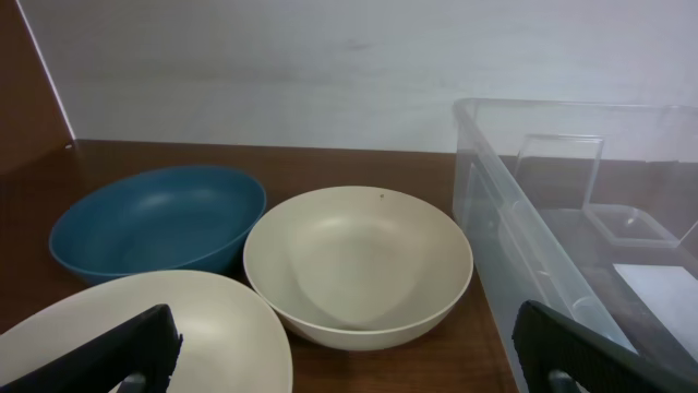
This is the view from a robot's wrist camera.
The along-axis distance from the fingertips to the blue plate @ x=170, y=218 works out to 12 inches.
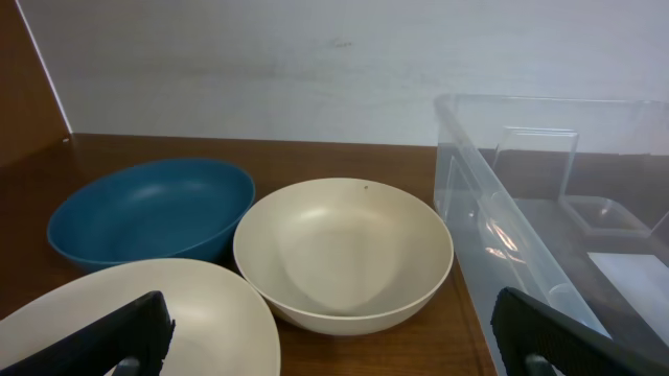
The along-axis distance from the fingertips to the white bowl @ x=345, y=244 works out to 9 inches.
